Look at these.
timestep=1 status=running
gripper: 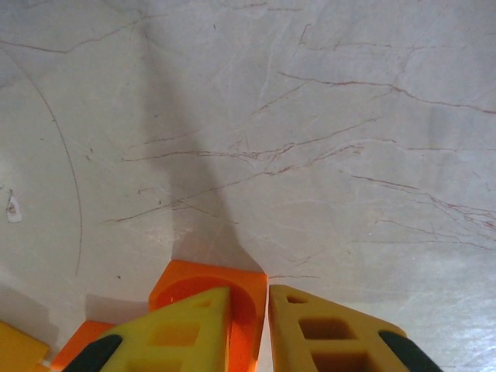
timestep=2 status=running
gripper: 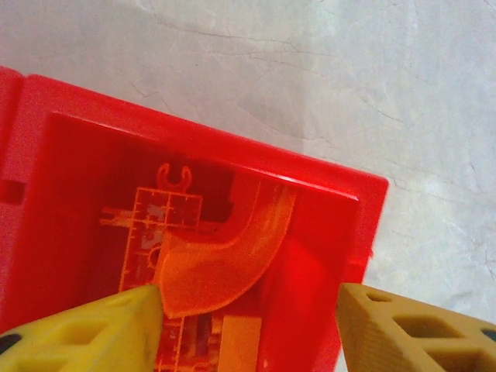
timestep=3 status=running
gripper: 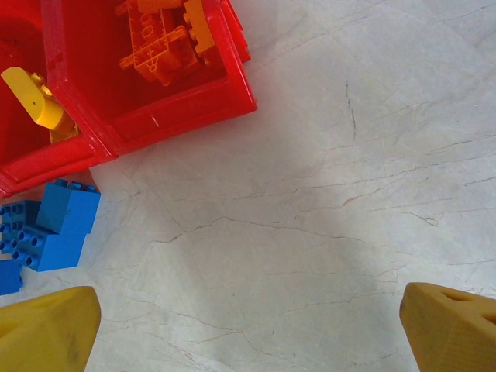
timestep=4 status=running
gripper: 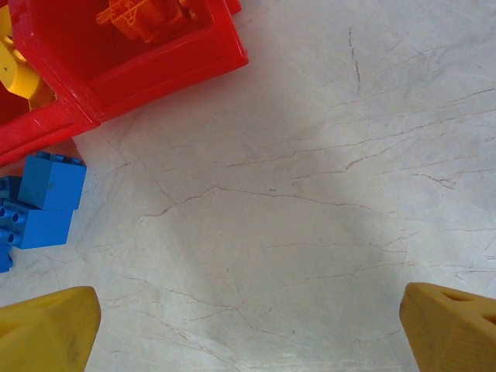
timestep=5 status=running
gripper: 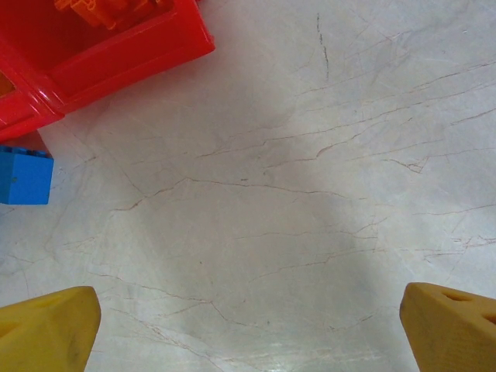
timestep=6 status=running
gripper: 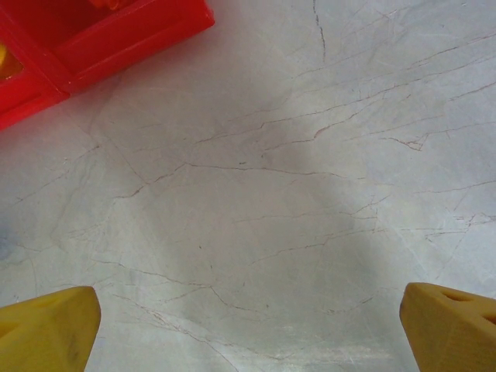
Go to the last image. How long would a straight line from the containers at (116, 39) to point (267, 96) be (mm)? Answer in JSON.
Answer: {"value_mm": 100}
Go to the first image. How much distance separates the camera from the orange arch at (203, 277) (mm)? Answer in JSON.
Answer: {"value_mm": 91}
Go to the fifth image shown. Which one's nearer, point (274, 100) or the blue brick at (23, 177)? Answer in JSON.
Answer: {"value": "point (274, 100)"}
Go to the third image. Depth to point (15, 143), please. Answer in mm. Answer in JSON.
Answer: {"value_mm": 284}
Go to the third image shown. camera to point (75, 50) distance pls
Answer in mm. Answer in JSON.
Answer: {"value_mm": 214}
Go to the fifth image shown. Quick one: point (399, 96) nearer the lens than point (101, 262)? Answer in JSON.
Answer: {"value": true}
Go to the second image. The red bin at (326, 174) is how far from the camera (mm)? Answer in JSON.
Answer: {"value_mm": 102}
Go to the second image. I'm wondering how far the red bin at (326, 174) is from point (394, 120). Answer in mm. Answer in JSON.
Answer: {"value_mm": 113}
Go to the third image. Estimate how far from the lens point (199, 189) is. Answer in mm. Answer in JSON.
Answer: {"value_mm": 250}
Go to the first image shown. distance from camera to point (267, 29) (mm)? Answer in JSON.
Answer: {"value_mm": 74}
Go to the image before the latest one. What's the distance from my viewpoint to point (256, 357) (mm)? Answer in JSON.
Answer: {"value_mm": 194}
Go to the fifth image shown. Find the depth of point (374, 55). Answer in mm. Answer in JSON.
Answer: {"value_mm": 182}
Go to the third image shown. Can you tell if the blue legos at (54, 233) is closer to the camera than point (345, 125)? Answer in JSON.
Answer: {"value": false}
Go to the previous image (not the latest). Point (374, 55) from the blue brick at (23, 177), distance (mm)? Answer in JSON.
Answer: {"value_mm": 262}
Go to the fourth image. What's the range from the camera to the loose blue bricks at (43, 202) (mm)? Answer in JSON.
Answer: {"value_mm": 235}
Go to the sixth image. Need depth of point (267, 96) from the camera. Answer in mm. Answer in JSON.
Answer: {"value_mm": 199}
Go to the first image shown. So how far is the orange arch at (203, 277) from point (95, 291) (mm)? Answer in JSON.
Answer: {"value_mm": 44}
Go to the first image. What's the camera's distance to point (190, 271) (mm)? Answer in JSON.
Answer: {"value_mm": 93}
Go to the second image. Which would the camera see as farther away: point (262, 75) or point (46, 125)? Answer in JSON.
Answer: {"value": "point (262, 75)"}
